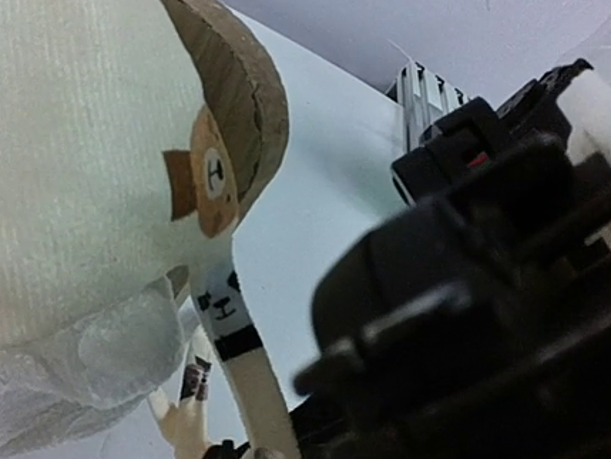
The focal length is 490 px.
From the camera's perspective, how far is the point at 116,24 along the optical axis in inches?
2.81

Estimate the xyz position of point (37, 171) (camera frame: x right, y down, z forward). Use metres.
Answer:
(-0.038, -0.008, 0.061)

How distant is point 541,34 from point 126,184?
0.509m

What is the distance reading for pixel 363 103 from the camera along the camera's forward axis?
17.29 inches

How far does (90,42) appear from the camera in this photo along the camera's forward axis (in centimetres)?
6.7

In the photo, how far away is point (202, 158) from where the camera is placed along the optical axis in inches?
3.36

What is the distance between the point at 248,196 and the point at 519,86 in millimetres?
472

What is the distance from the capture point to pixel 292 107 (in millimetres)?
378

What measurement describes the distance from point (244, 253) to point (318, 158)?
0.115 meters

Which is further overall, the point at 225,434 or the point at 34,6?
the point at 225,434

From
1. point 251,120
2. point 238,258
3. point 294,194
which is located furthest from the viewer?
point 294,194

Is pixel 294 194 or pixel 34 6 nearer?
pixel 34 6

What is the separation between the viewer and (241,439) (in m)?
0.209

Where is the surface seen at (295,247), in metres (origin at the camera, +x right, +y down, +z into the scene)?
(-0.006, 0.011, 0.296)

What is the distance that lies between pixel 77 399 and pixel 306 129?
0.319 meters

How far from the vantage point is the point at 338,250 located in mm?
314

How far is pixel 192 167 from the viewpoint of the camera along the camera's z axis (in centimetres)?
8.3
